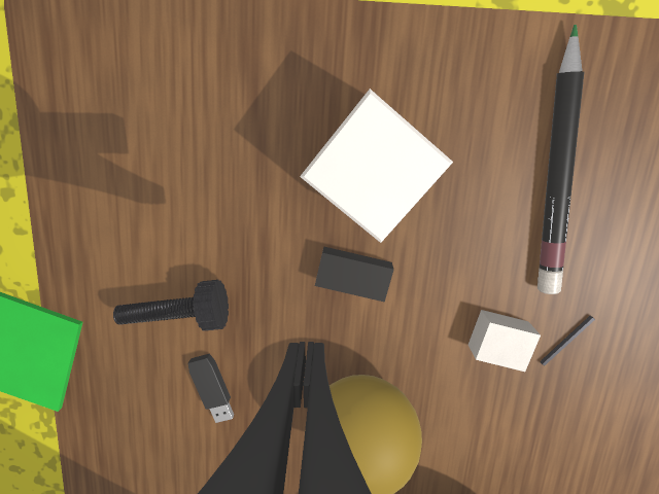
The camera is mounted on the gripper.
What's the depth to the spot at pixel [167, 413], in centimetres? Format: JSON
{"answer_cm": 29.6}
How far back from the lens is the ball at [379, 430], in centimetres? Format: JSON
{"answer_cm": 22.5}
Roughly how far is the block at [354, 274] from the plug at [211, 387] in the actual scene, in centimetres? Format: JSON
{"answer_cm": 11.9}
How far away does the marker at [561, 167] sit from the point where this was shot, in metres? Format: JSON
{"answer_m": 0.229}
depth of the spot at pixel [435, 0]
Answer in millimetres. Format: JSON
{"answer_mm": 222}
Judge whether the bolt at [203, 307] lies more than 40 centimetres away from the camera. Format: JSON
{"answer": false}
